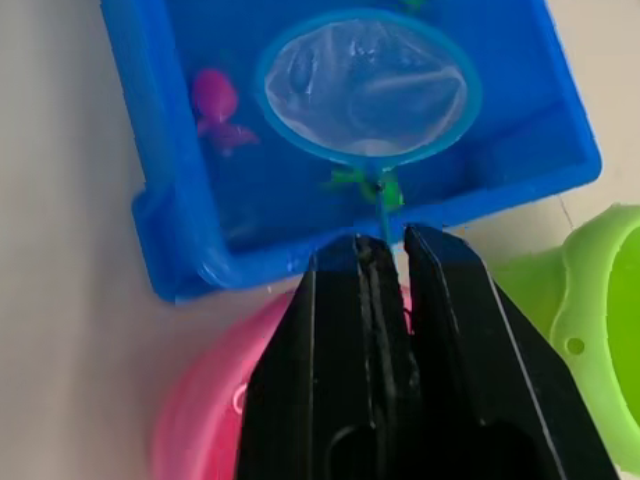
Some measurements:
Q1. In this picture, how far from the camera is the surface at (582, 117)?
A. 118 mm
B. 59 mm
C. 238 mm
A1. C

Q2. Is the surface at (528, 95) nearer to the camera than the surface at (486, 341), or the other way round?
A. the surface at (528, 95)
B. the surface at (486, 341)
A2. B

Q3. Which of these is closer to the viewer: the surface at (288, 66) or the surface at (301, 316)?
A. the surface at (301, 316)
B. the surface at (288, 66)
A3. A

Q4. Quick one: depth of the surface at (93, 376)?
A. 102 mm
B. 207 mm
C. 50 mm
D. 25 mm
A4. B

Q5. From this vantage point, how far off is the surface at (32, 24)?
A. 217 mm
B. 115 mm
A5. A

